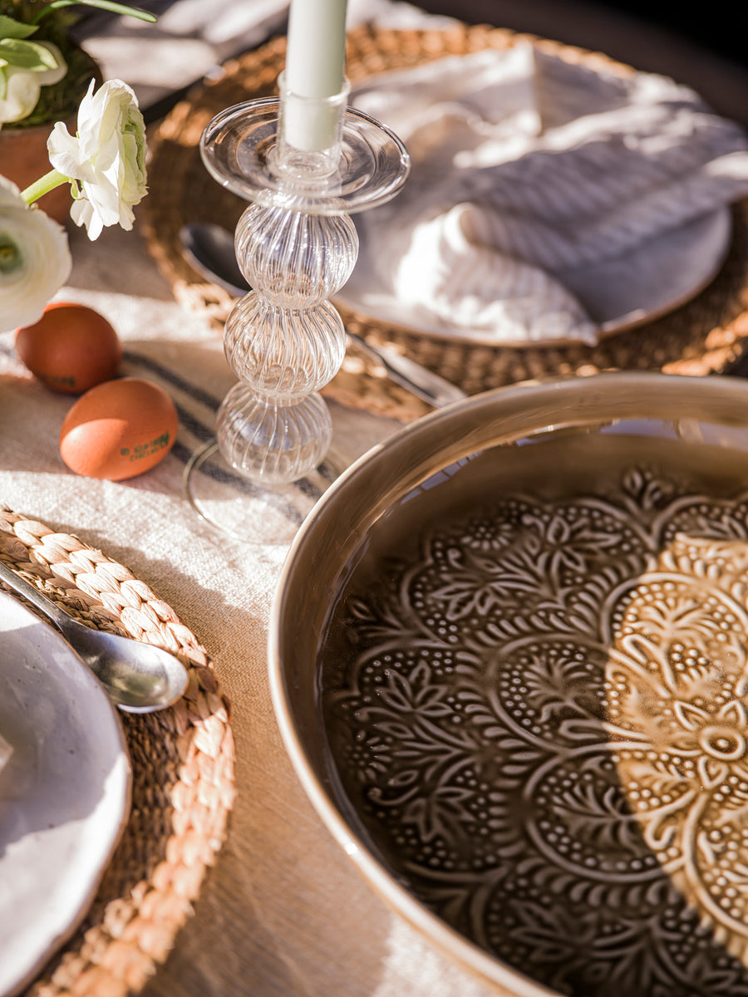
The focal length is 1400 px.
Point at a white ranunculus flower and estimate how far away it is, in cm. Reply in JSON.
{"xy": [103, 158], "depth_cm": 57.5}
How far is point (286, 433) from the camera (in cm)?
67.0
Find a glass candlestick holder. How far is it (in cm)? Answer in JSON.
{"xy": [285, 301], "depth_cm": 61.8}
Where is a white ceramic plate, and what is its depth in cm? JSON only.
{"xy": [594, 283], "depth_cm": 80.8}
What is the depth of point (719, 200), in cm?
82.7
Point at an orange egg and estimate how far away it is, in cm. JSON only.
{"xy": [119, 429], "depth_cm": 66.6}
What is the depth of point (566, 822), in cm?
55.6
